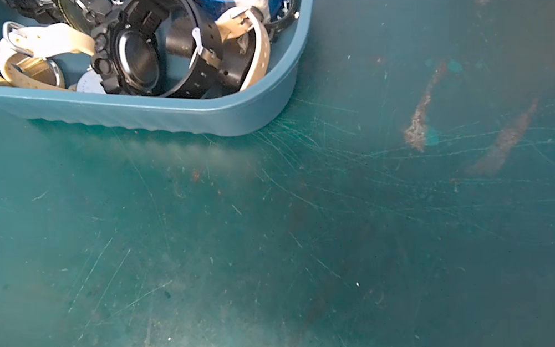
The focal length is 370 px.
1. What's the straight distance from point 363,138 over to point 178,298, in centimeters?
That's roughly 14.4 centimeters.
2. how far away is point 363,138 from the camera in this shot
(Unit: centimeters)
23.8 centimeters or so.
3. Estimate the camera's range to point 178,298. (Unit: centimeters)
Close to 21.5 centimeters.
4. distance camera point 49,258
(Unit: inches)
8.9 inches, roughly.
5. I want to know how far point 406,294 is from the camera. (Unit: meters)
Close to 0.210 meters.
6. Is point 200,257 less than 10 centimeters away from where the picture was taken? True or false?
false
